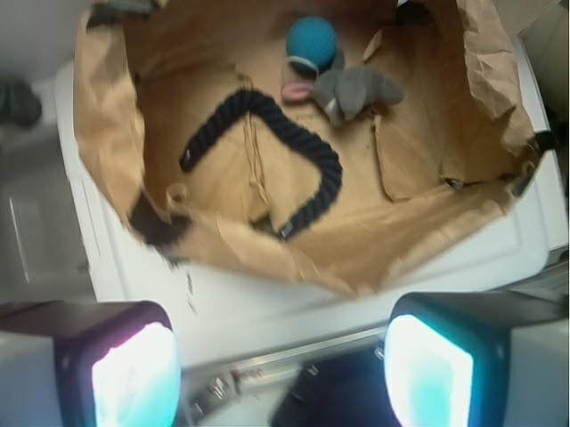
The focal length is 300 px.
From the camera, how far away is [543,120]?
25.9 cm

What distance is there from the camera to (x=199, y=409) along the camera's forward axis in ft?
0.858

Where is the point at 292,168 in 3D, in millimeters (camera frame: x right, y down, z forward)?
(19, -43, 256)

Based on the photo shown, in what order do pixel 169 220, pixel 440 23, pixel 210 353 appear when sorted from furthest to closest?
pixel 210 353, pixel 440 23, pixel 169 220

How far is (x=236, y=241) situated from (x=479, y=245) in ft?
0.767

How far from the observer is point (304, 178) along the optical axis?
0.839 feet

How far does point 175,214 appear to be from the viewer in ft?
0.434

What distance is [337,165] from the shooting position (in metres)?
0.244

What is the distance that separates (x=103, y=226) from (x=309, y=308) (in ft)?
0.655

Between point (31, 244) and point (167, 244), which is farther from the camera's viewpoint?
point (31, 244)

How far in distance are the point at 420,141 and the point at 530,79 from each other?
14.1 centimetres

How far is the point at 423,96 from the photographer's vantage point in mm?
250

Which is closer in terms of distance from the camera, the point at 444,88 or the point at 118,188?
the point at 118,188

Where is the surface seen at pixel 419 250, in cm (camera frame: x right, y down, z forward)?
(6.6, 1.5, 12.9)

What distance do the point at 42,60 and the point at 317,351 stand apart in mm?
367

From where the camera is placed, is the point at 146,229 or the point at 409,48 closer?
the point at 146,229

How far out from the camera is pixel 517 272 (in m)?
0.251

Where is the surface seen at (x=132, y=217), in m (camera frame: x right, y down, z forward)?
(-0.067, 0.000, 0.140)

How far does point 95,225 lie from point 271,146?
17.5 centimetres

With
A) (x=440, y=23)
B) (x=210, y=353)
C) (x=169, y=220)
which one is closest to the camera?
(x=169, y=220)

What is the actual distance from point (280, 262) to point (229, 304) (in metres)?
0.144

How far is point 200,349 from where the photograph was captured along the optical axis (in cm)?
26.1

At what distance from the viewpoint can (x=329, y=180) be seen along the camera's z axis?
0.248m
